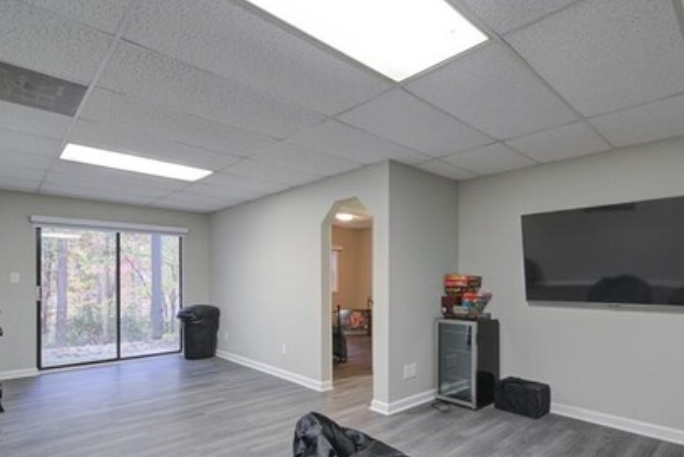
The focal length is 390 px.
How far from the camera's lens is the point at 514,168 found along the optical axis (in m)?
3.93

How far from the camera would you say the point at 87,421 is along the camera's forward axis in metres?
3.55

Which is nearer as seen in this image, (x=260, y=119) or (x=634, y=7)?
(x=634, y=7)

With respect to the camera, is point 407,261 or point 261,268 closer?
point 407,261

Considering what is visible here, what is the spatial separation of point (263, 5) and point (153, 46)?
658mm

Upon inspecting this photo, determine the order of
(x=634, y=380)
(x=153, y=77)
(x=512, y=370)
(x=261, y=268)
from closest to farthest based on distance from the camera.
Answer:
(x=153, y=77) < (x=634, y=380) < (x=512, y=370) < (x=261, y=268)

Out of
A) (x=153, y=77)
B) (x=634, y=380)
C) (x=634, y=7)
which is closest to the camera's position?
(x=634, y=7)

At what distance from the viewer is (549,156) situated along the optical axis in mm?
3521

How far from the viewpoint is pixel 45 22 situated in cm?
197

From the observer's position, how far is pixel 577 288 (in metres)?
3.30

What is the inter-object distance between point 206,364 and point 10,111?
161 inches

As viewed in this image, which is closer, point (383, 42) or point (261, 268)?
point (383, 42)

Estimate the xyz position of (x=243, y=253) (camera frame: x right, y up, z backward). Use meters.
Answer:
(-1.45, -0.44, -6.05)

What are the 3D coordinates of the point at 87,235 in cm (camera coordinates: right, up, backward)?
(-370, -17, -615)

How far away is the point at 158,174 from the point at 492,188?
3.66 m

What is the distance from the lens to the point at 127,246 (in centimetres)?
645

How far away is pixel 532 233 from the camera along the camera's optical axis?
3658mm

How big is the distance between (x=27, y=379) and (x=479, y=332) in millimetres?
5617

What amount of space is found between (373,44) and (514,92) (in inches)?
37.2

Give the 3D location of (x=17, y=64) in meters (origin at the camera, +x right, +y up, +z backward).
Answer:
(-1.67, 0.82, -2.34)

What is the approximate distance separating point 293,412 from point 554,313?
2.72 meters

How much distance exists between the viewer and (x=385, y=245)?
3.78 metres

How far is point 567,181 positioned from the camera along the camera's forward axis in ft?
11.7
